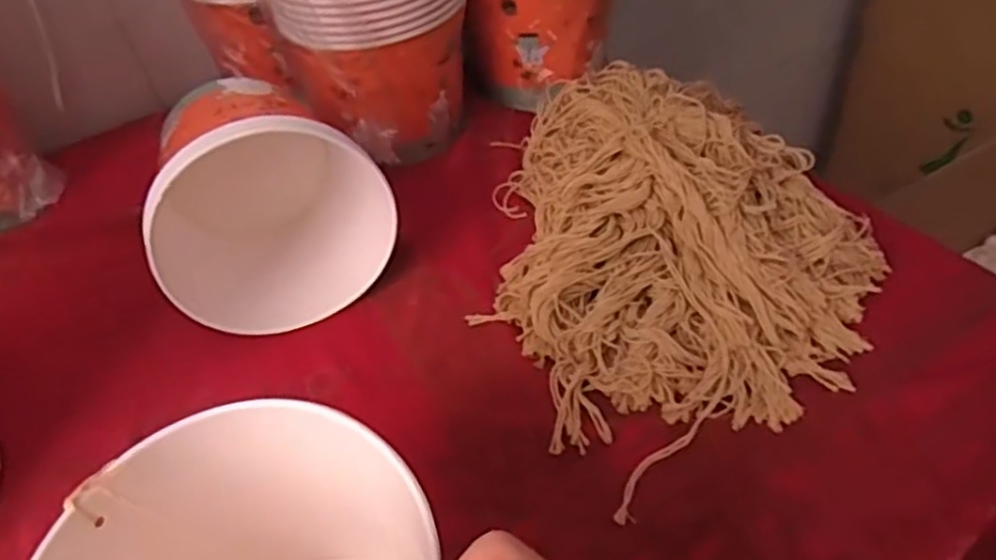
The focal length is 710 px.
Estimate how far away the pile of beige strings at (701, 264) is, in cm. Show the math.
Edge pixels: (560, 88), (779, 431)
Actual size ≈ 30.2 cm
Apparent size = sqrt((779 - 560)^2 + (431 - 88)^2) = 407 px
Distance = focal length * actual size / apparent size = 710 * 30.2 / 407 = 52.7 cm
